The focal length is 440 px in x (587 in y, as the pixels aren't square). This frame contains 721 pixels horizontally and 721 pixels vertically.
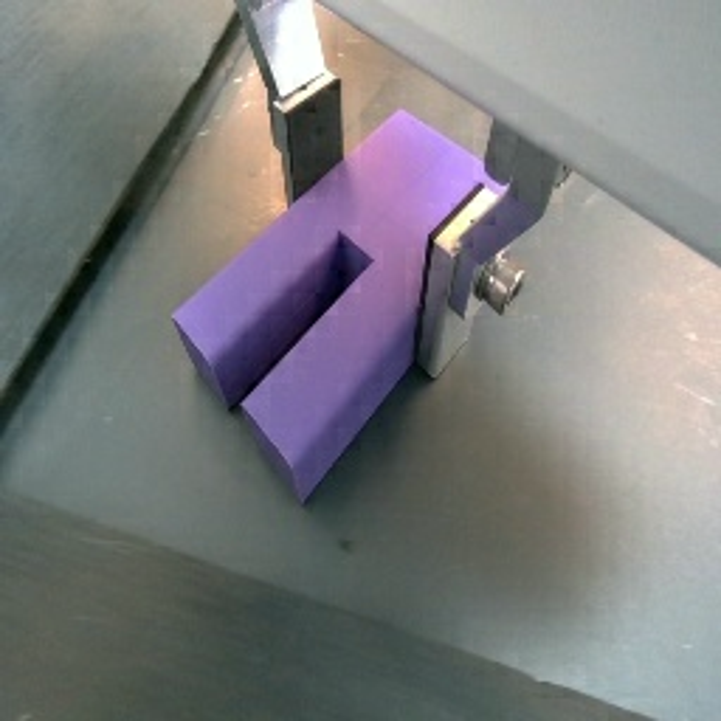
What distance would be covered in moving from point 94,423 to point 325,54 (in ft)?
0.561

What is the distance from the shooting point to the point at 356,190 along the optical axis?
154 millimetres

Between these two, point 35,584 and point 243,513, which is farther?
point 243,513

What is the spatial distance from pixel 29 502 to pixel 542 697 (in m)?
0.133

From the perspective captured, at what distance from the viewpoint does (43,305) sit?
143mm

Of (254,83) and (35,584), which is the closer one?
(35,584)

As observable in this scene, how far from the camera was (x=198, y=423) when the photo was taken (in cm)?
13.2

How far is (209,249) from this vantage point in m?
0.164

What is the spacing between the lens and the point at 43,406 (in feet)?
0.449

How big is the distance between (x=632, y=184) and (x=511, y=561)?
0.245 feet

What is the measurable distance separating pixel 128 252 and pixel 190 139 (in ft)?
0.179

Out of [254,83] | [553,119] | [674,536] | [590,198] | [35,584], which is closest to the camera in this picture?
[553,119]

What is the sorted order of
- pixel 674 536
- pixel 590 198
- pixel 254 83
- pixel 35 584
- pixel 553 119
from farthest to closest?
pixel 254 83 > pixel 590 198 > pixel 674 536 > pixel 35 584 > pixel 553 119

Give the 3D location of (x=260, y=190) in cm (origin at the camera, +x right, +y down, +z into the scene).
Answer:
(-3.7, -5.2, 17.8)

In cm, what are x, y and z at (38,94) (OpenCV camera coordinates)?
(-11.1, -7.0, 15.3)

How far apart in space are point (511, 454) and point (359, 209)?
7.7 centimetres

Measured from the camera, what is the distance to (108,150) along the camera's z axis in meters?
0.167

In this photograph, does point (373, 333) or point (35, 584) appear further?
point (373, 333)

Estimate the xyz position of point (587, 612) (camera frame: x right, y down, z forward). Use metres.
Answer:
(0.056, 0.045, 0.104)

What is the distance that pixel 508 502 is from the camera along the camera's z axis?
0.117 m

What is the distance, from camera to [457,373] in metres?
0.135

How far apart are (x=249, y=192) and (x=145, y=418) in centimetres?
8.1

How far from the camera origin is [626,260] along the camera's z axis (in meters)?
0.153
